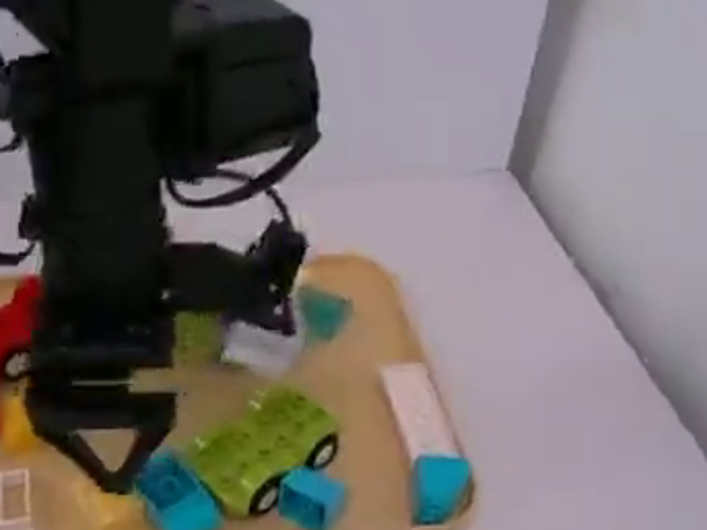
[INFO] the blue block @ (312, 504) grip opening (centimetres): 3.8
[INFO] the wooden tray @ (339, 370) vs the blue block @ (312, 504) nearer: blue block
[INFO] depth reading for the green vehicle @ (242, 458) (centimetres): 48.7
